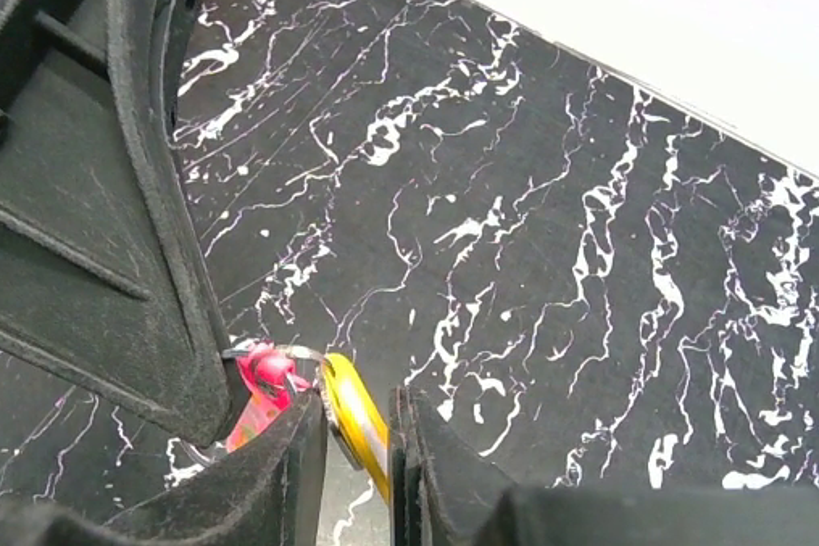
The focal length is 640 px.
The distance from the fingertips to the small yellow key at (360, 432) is 0.4 in.
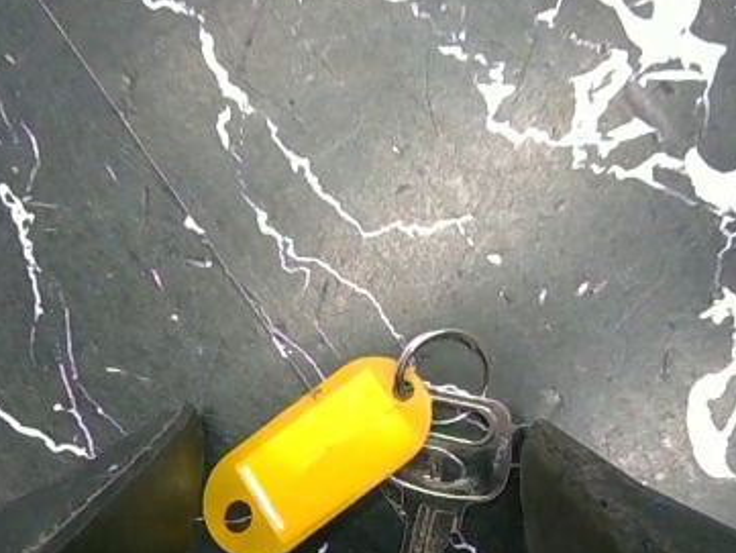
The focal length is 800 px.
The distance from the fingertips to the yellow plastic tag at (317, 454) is 0.3 in.
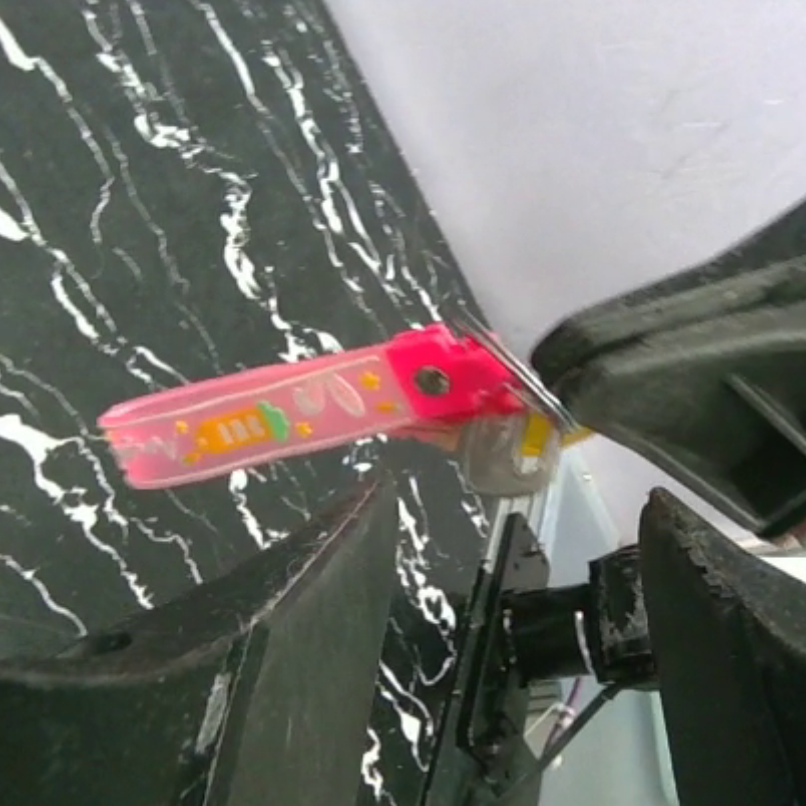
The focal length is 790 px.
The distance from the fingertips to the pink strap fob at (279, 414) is 1.8 in.
